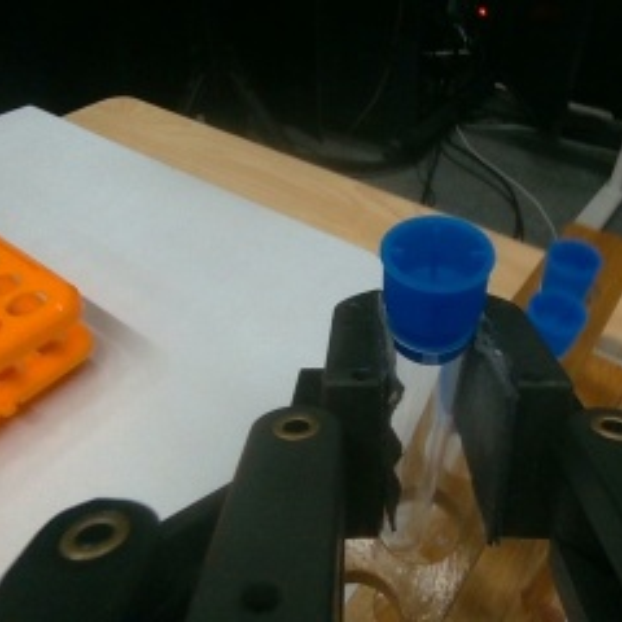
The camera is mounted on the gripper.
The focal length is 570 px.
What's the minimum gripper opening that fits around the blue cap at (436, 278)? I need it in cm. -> 1.2 centimeters.
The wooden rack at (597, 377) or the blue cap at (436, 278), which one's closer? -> The blue cap.
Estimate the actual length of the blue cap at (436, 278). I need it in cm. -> 2.0 centimeters.
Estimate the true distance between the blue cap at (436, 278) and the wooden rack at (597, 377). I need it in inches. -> 9.3 inches.
